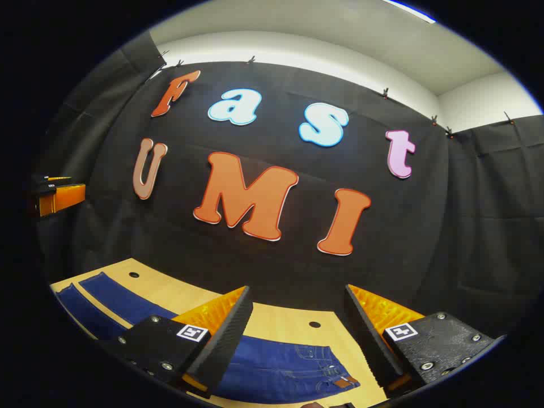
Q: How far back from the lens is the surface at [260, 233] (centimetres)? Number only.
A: 65.6
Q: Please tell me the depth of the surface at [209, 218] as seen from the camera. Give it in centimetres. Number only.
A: 65.3
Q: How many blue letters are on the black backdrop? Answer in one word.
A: Two
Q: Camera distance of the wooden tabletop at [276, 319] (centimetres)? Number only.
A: 60.8
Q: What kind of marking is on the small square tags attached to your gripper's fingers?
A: The tags have a black-and-white square marker pattern on them.
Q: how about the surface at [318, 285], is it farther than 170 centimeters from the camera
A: no
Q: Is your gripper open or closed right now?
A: My gripper is open, with a wide gap between its fingers.
